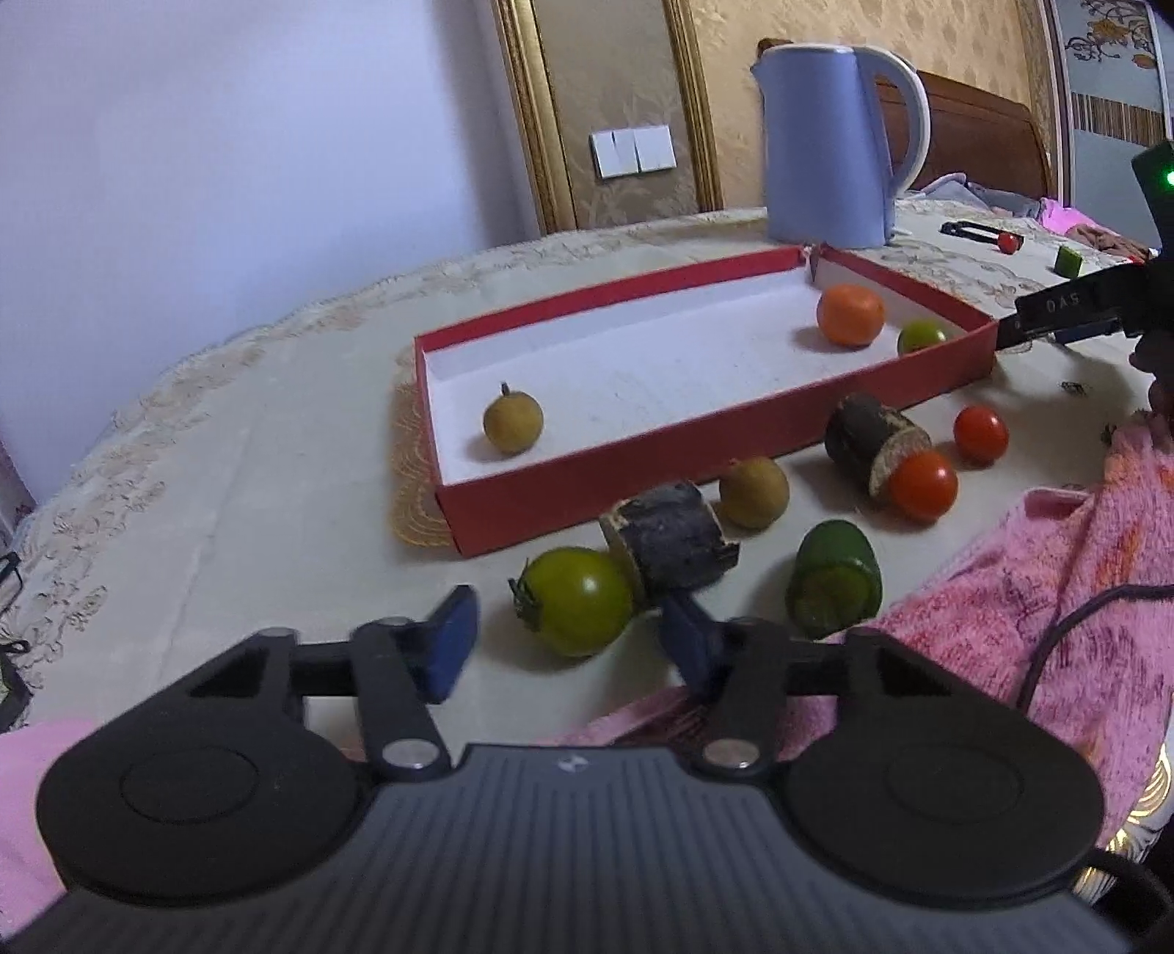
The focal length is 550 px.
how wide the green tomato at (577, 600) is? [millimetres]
Just about 34 millimetres.
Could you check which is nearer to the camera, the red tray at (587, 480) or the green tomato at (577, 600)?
Going with the green tomato.
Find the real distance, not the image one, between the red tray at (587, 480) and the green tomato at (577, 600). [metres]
I'd say 0.062 metres.
